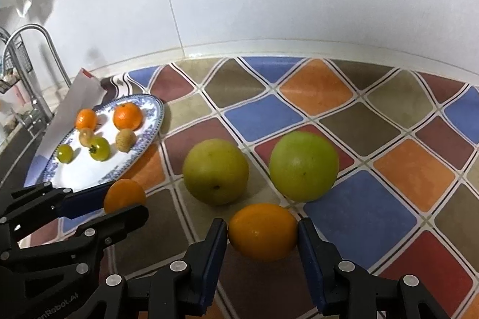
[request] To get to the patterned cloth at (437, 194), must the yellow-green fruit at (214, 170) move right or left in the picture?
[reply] Right.
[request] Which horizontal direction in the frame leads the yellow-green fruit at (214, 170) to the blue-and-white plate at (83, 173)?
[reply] Left.
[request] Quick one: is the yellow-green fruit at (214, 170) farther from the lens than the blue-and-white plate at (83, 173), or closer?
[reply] Closer.
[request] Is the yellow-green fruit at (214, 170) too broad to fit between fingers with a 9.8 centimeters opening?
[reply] No.
